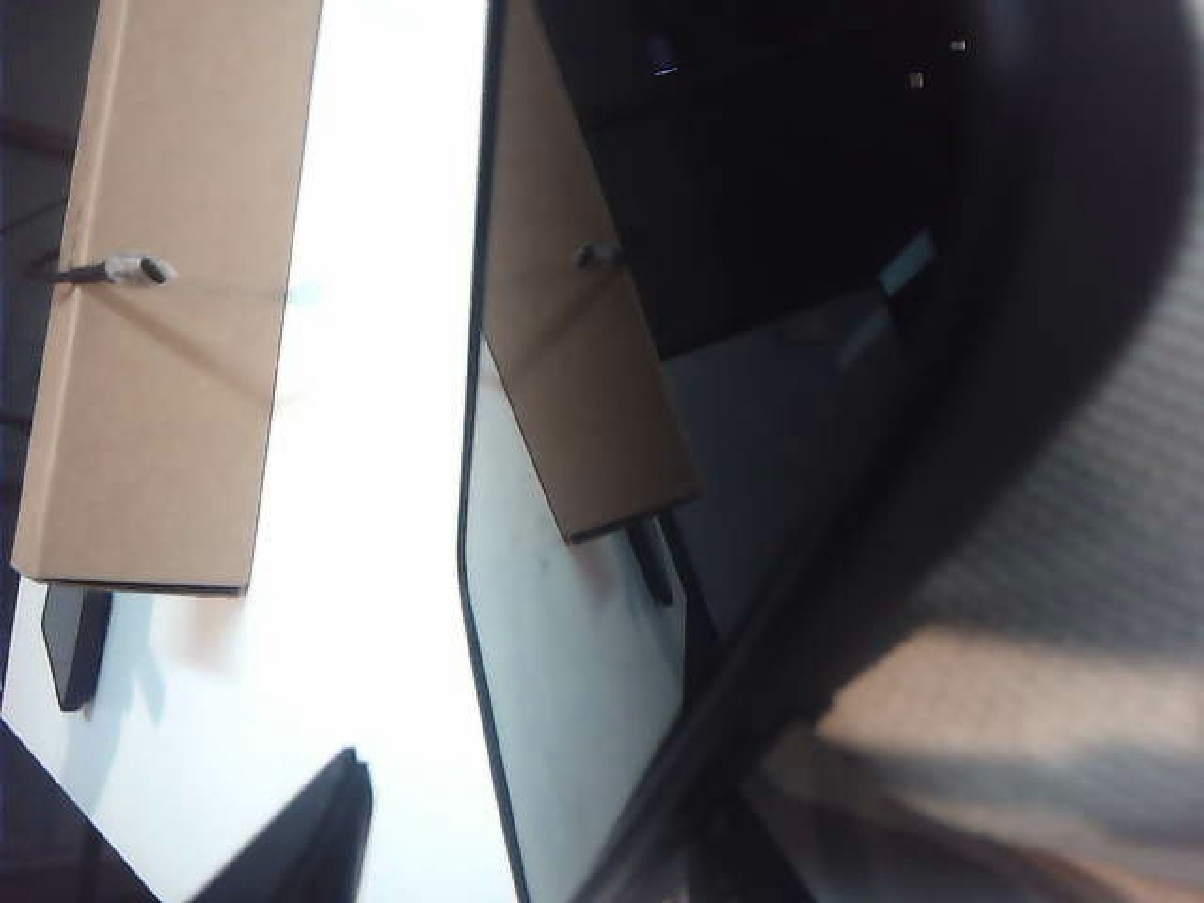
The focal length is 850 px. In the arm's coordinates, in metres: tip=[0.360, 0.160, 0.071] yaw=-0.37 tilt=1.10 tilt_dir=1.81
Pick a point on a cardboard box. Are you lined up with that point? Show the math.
Cardboard box: at (143, 471)
Where the gripper would land if it went straight down: (799, 762)
Gap right in the image ≈ -0.239 m
Gap up in the image ≈ 0.077 m
Image right, in the arm's axes = (cos(yaw), sin(yaw)) = (cos(-0.37), sin(-0.37)) = (0.932, -0.362)
Image up, in the arm's axes = (-sin(yaw), cos(yaw)) = (0.362, 0.932)
Move = gap right · image right + gap up · image up = -0.239 · (0.932, -0.362) + 0.077 · (0.362, 0.932) = (-0.195, 0.158) m
Target = tip + move = (0.360, 0.160) + (-0.195, 0.158) = (0.165, 0.318) m
Length of the move = √((-0.195)² + 0.158²) = 0.251 m
Lined up (within 0.02 m)? 0.251 ≥ 0.02, so no
